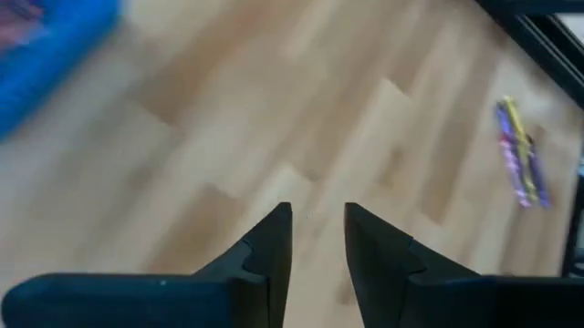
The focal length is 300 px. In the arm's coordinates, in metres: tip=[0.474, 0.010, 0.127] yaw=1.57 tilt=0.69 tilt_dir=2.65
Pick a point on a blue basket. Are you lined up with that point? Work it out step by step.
Blue basket: pixel (79, 21)
Where the gripper would land if it went straight down: (246, 229)
Error right in the picture: about -0.115 m
Error up in the picture: about 0.116 m
Picture right, in the arm's axes = (cos(yaw), sin(yaw)) = (cos(1.57), sin(1.57)) = (0.001, 1.000)
Picture up, in the arm's axes = (-sin(yaw), cos(yaw)) = (-1.000, 0.001)
Move = error right * picture right + error up * picture up = -0.115 * (0.001, 1.000) + 0.116 * (-1.000, 0.001) = (-0.116, -0.115) m
New position = tip + move = (0.474, 0.010) + (-0.116, -0.115) = (0.358, -0.105) m
Length of the move = sqrt((-0.116)^2 + (-0.115)^2) = 0.163 m
Lined up (within 0.02 m)? 0.163 >= 0.02, so no
